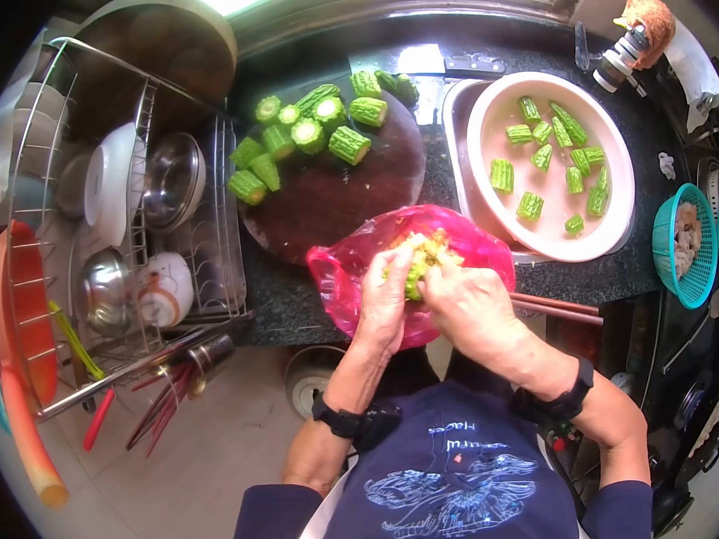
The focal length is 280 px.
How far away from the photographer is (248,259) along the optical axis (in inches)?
19.14

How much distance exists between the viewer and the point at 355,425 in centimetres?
28.6

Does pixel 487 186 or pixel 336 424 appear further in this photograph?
pixel 487 186

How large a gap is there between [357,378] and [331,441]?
90 mm

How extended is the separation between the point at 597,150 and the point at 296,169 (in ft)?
1.929

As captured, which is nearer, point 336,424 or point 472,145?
point 336,424

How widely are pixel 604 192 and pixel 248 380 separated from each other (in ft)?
3.687

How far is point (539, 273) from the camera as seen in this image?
390 mm

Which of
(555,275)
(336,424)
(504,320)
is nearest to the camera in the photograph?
(504,320)

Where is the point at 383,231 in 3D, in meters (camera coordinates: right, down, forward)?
(0.033, -0.053, 0.382)

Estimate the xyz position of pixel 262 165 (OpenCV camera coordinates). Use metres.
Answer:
(-0.151, -0.162, 0.388)

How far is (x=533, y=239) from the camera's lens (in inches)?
15.47

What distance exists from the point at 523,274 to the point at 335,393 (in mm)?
341

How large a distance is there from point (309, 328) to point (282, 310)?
0.194 ft

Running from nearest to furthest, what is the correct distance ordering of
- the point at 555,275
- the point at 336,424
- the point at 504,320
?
the point at 504,320 → the point at 336,424 → the point at 555,275

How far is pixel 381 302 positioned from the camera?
295 millimetres

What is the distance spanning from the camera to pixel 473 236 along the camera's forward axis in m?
0.345

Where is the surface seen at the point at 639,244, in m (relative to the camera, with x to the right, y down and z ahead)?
(0.554, -0.062, 0.333)

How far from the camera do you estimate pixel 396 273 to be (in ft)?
0.984

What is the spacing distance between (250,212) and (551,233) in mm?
541

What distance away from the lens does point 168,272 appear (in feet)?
1.307

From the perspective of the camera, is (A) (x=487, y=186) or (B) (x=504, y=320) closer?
(B) (x=504, y=320)

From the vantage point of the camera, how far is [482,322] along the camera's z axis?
9.27 inches
